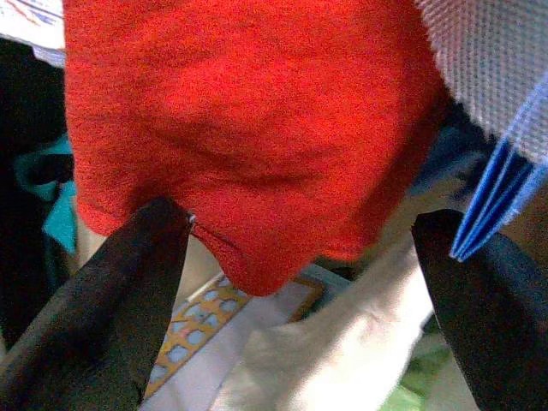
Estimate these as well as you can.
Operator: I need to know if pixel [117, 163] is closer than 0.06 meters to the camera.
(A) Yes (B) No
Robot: B
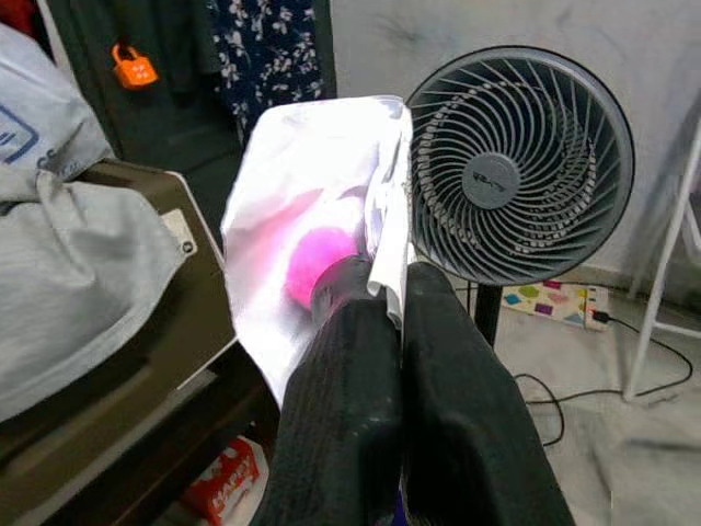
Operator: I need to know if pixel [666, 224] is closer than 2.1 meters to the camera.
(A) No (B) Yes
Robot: B
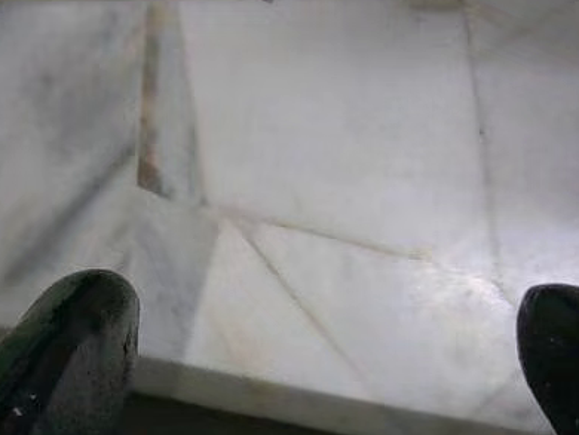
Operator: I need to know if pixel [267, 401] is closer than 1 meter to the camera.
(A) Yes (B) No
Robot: A
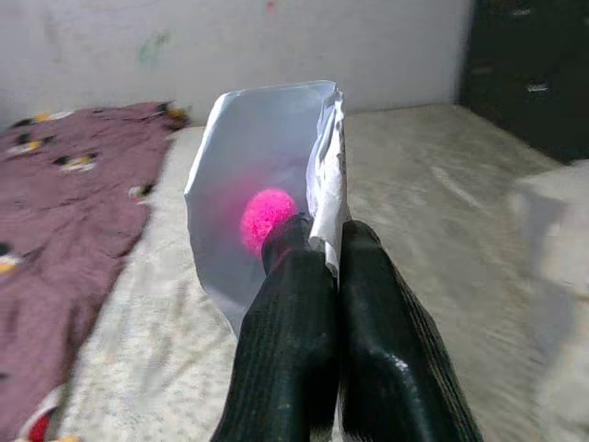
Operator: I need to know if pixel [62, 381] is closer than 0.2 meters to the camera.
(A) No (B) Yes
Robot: A
